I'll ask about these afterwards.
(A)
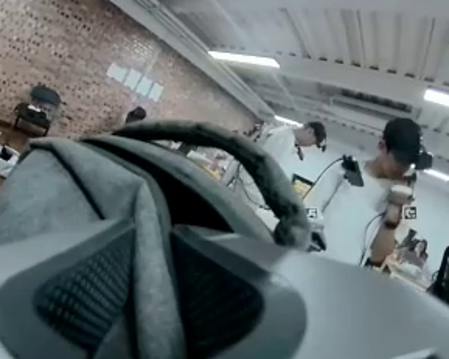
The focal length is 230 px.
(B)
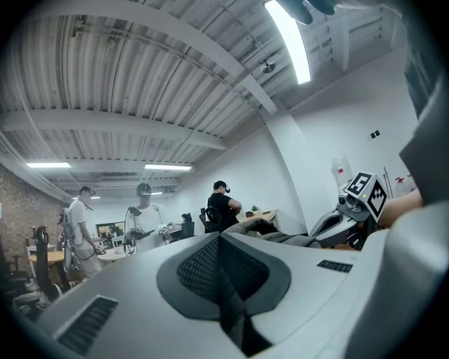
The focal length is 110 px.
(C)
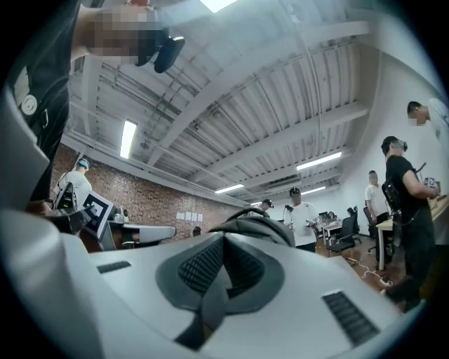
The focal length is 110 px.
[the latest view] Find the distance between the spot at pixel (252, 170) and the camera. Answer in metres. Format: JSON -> {"value_m": 3.67}
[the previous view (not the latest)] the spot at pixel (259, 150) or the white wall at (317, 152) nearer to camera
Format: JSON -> {"value": "white wall at (317, 152)"}
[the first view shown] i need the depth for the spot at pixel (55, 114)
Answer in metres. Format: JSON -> {"value_m": 2.82}
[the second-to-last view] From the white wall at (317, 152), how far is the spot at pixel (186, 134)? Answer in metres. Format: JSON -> {"value_m": 2.79}
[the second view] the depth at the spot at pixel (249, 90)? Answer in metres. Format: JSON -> {"value_m": 1.39}
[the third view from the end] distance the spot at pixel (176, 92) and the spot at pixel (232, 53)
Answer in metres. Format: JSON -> {"value_m": 1.73}
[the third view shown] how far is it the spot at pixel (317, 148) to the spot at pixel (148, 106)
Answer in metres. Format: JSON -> {"value_m": 4.35}
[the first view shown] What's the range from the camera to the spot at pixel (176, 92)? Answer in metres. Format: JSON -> {"value_m": 4.42}
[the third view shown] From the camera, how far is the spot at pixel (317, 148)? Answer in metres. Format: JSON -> {"value_m": 2.51}
